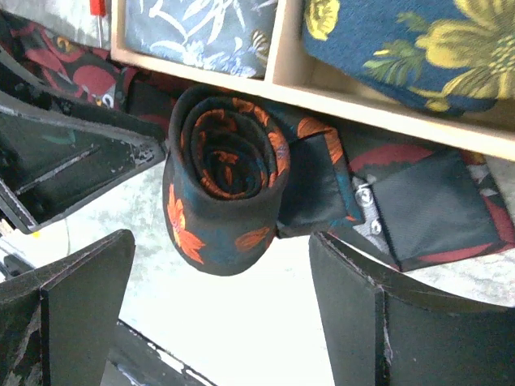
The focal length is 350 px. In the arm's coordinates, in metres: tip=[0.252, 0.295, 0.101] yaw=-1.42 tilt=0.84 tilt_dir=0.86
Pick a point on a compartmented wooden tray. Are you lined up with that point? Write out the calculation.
Compartmented wooden tray: at (317, 92)
Where the gripper would land if lowered vertically: (253, 220)
Error right in the image ≈ 0.018 m
Error up in the image ≈ 0.059 m
Image right, in the arm's axes = (cos(yaw), sin(yaw)) = (cos(-1.42), sin(-1.42)) = (0.150, -0.989)
Image up, in the arm's axes = (-sin(yaw), cos(yaw)) = (0.989, 0.150)
Move = error right × image right + error up × image up = 0.018 × (0.150, -0.989) + 0.059 × (0.989, 0.150) = (0.061, -0.009) m
New position = tip + move = (0.252, 0.295) + (0.061, -0.009) = (0.313, 0.286) m
Distance to move = √(0.061² + (-0.009)²) = 0.062 m
Lined up (within 0.02 m)? 0.062 ≥ 0.02, so no
